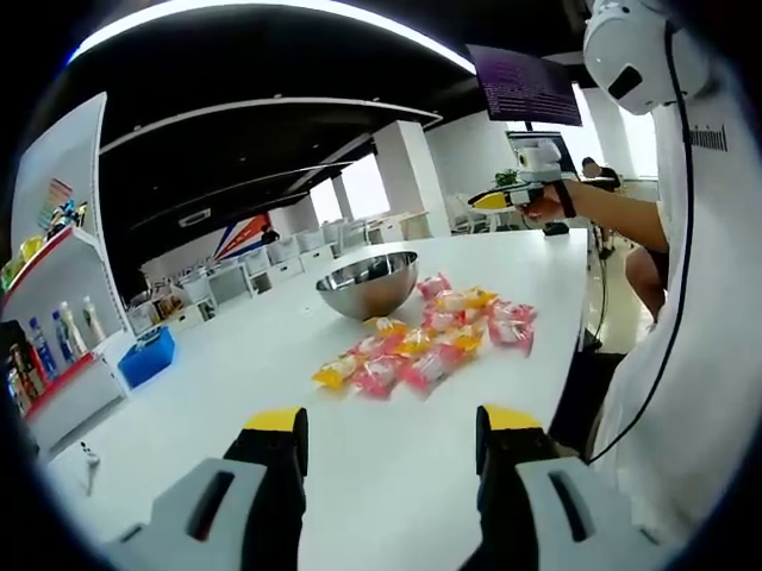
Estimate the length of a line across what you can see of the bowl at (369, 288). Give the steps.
Physical size ≈ 15.7 cm
Edge pixels: (327, 303), (417, 273)
Size in pixels = √((417 - 327)² + (303 - 273)²) = 95 px
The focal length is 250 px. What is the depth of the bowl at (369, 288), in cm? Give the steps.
Depth = focal length · physical size / size in pixels = 250 · 15.7 / 95 = 41.3 cm
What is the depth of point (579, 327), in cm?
24.8
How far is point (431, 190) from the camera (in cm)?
430.4
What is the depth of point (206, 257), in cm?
552.4
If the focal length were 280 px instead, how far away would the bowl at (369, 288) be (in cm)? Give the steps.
Depth = focal length · physical size / size in pixels = 280 · 15.7 / 95 = 46.3 cm
